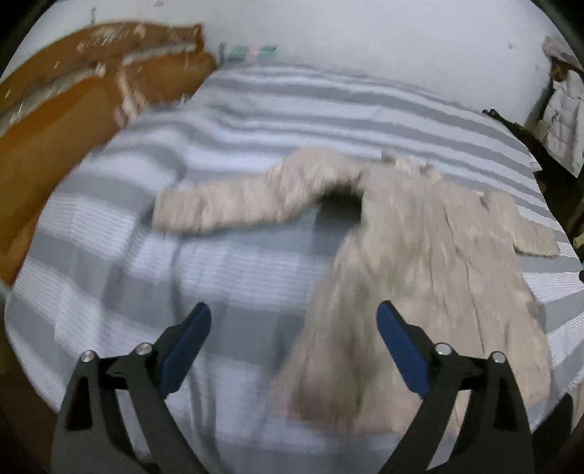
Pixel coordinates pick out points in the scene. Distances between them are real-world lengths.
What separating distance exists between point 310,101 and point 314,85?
10.0 centimetres

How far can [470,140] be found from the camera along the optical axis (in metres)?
0.802

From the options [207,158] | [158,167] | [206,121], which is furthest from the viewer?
[206,121]

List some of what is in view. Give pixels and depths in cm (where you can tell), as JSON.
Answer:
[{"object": "grey-and-white striped bed", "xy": [237, 120], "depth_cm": 83.8}, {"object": "beige puffer jacket", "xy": [419, 255]}, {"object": "orange-brown wooden headboard", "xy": [54, 127]}]

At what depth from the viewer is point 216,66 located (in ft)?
3.800

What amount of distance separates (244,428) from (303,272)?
231 mm

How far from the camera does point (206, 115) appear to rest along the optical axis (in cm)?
74.0

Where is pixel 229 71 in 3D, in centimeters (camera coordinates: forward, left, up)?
(93.0, 34.0, 92.2)

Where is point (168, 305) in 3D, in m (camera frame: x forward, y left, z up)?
(0.271, 0.172, -0.090)

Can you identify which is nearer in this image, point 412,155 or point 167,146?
point 167,146

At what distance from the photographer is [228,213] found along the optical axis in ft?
1.266

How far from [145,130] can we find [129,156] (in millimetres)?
188

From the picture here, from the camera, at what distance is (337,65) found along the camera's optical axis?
1.162 metres

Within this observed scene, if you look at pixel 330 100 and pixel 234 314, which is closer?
pixel 234 314

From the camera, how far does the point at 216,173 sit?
53.8 cm

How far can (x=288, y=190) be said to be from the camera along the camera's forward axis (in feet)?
1.374

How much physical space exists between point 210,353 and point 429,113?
1263 mm

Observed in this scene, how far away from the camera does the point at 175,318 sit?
0.263 metres
